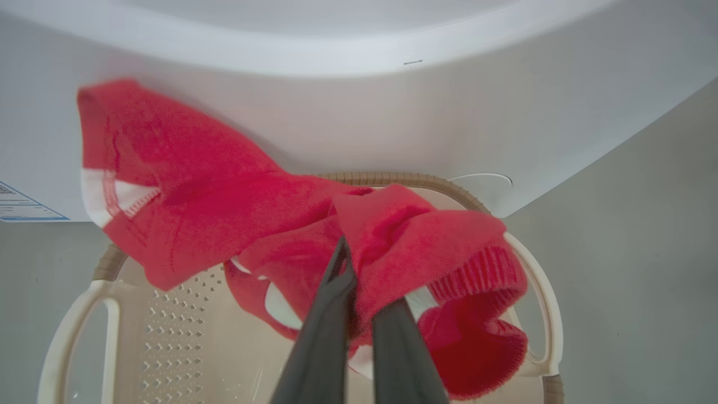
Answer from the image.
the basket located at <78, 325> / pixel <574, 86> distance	355 millimeters
